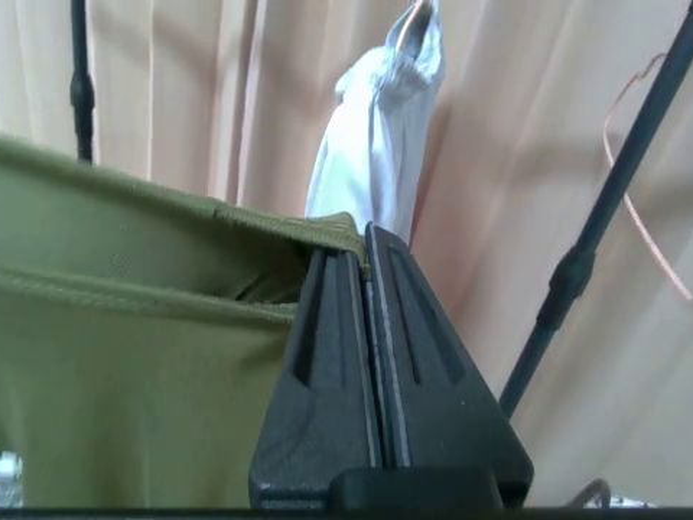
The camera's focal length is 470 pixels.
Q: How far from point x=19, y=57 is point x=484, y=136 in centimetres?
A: 104.0 centimetres
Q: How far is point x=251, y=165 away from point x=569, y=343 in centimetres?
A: 69.1 centimetres
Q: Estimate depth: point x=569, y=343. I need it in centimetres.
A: 85.4 centimetres
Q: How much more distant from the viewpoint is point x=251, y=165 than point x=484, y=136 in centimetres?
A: 18.1 centimetres
